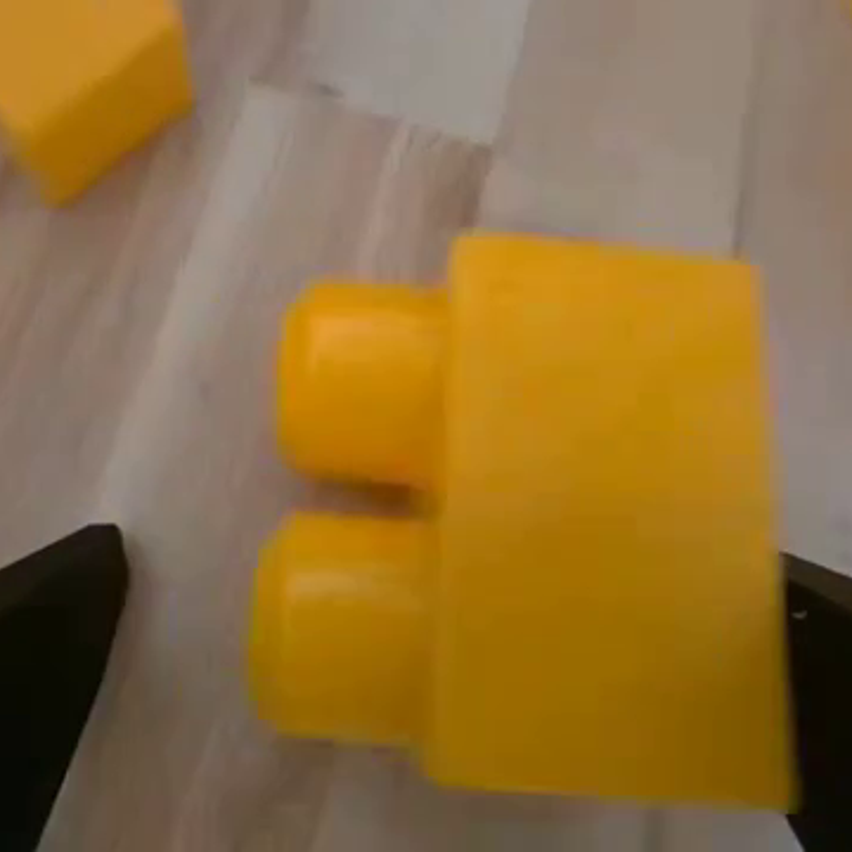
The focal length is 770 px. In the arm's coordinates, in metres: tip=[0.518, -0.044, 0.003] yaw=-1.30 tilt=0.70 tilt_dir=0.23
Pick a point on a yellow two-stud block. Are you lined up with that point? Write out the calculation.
Yellow two-stud block: pixel (571, 545)
Where the gripper would land if lowered straight down: (409, 566)
Offset right in the picture ≈ 0.015 m
Offset up in the picture ≈ -0.003 m
Picture right, in the arm's axes = (cos(yaw), sin(yaw)) = (cos(-1.30), sin(-1.30)) = (0.267, -0.964)
Picture up, in the arm's axes = (-sin(yaw), cos(yaw)) = (0.964, 0.267)
Move = offset right × picture right + offset up × picture up = 0.015 × (0.267, -0.964) + (-0.003) × (0.964, 0.267) = (0.001, -0.015) m
New position = tip + move = (0.518, -0.044) + (0.001, -0.015) = (0.519, -0.059) m
Distance to move = √(0.001² + (-0.015)²) = 0.015 m
Lined up (within 0.02 m)? 0.015 < 0.02, so yes
